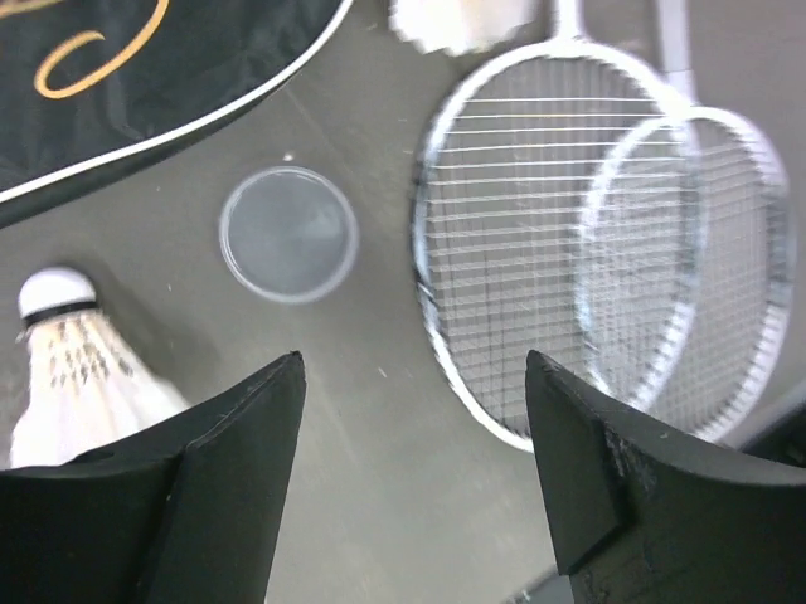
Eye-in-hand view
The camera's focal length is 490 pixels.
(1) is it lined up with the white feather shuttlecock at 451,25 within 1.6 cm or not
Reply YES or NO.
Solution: NO.
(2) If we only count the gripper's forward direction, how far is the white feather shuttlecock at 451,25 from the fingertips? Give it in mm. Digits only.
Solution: 194
